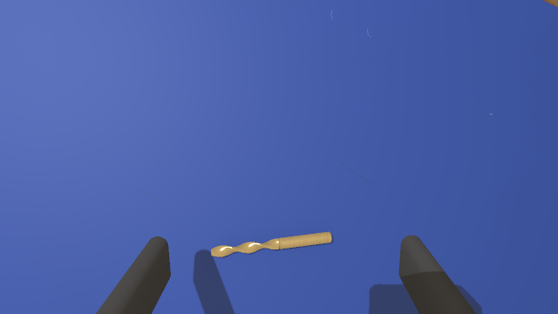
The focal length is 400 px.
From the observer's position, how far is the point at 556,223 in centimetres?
23.9

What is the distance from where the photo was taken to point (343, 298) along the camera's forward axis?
0.707 feet

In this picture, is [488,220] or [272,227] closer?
[272,227]

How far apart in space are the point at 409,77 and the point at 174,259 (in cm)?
16.2

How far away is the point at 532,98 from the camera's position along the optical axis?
23.8cm

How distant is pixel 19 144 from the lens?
0.191 metres

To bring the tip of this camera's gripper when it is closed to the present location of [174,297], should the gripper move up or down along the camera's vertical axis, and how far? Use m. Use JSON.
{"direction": "down", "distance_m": 0.029}

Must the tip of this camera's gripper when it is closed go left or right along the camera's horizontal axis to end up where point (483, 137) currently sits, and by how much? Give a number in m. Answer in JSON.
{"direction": "right", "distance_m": 0.118}

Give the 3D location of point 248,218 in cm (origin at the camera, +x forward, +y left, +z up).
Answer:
(20.8, 1.6, -3.2)

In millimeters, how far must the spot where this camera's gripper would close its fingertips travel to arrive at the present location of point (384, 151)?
94

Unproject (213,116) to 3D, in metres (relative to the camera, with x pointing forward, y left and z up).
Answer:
(0.207, 0.034, 0.021)

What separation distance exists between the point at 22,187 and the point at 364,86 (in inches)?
7.18

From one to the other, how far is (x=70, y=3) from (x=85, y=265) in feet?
0.427

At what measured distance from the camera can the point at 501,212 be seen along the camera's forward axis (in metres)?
0.233

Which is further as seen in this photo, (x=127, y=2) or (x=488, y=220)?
(x=488, y=220)

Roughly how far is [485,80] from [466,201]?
7.2cm

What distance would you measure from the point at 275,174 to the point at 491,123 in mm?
132

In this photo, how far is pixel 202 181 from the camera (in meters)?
0.205

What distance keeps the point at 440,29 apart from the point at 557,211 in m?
0.130

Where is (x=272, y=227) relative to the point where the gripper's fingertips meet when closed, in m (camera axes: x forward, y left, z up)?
(0.048, 0.006, 0.004)

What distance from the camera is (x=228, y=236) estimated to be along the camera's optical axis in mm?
206

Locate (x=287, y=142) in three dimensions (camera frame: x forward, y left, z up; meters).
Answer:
(0.213, -0.004, 0.008)

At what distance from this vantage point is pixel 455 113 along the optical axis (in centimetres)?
23.0

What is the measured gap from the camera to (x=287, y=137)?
0.213 m
